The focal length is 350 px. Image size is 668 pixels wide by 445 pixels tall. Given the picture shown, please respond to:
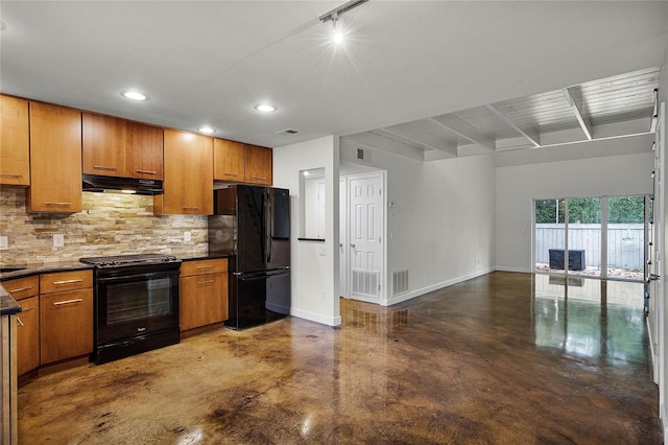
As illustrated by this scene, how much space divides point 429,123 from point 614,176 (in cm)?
632

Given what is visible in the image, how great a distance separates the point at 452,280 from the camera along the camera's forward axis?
759cm

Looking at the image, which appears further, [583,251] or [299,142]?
[583,251]

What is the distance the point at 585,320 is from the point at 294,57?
518 cm

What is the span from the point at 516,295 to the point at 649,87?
4025 mm

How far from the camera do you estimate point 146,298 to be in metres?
3.72

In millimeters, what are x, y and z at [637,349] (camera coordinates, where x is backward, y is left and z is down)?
(-3764, -3300, 1380)

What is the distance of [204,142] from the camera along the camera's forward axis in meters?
4.48

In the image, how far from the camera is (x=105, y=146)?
144 inches

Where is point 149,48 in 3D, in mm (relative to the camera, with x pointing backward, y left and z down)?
(-2283, 1216, -1147)

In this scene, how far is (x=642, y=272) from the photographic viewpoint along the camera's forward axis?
806 centimetres

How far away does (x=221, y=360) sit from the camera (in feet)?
11.3

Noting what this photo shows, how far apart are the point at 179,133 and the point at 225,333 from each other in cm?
255

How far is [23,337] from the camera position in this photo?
2869 millimetres

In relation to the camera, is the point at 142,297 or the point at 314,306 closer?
the point at 142,297

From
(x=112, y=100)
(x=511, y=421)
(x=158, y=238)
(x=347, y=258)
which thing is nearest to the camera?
(x=511, y=421)

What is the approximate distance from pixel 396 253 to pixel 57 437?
186 inches

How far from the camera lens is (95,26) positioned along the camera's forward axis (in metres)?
2.03

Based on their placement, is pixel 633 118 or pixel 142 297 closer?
pixel 142 297

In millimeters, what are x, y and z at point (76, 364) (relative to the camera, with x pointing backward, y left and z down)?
(-3326, 2475, 1360)

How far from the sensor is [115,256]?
12.8 feet

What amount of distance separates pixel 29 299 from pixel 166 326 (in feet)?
4.17

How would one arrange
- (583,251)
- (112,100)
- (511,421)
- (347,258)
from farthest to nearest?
1. (583,251)
2. (347,258)
3. (112,100)
4. (511,421)
